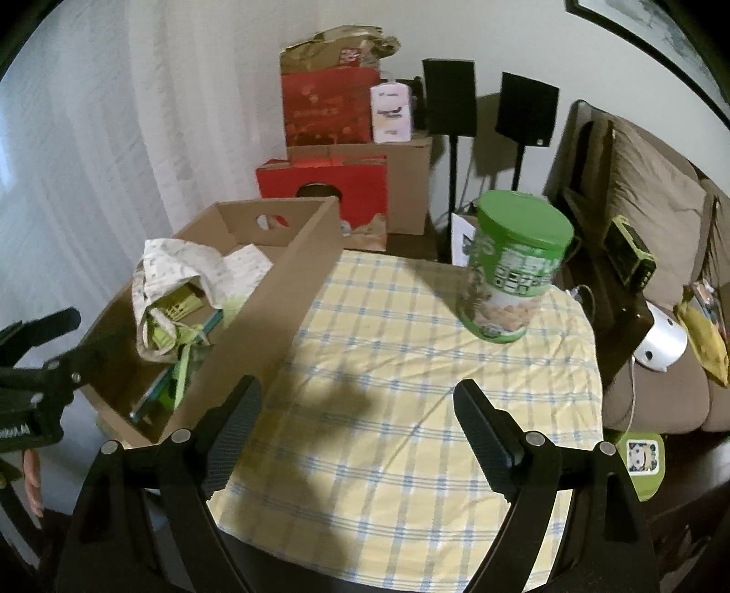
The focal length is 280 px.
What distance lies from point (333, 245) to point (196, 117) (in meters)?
0.37

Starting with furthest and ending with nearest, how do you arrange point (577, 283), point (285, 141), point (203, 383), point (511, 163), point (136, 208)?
point (511, 163) > point (285, 141) > point (577, 283) > point (136, 208) > point (203, 383)

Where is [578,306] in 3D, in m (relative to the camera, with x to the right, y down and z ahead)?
(0.333, 0.006, 0.328)

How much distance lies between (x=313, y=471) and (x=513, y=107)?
0.97 meters

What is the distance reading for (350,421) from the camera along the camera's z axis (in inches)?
9.67

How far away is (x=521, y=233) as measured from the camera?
0.657 feet

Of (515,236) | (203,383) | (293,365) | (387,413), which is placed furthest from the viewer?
(293,365)

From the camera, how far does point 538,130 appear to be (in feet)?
1.98

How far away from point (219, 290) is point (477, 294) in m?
0.31

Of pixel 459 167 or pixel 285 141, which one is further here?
pixel 459 167

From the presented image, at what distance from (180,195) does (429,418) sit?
1.549 ft

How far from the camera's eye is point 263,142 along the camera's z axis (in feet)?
2.06

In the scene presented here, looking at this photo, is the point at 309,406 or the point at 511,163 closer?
the point at 309,406

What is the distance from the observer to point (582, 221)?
562mm

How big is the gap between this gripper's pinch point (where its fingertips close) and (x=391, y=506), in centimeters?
14.4

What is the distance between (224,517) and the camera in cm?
17.4

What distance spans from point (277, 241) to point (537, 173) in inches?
39.29

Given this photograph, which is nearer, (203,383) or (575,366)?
(203,383)

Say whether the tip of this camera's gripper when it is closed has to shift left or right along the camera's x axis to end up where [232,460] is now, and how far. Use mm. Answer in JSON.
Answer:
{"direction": "left", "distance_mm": 42}

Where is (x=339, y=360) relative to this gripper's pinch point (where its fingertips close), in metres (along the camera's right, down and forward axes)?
(-0.021, 0.025, 0.166)

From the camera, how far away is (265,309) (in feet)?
0.80

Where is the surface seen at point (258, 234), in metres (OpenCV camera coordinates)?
(-0.169, -0.116, 0.447)

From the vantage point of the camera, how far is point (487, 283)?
25.8 centimetres

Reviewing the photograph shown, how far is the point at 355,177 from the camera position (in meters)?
0.59

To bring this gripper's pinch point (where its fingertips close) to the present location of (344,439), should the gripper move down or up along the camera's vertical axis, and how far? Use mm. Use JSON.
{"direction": "down", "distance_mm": 87}

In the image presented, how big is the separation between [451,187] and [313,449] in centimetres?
85.6

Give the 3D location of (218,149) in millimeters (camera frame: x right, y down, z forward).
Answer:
(-273, -299, 442)
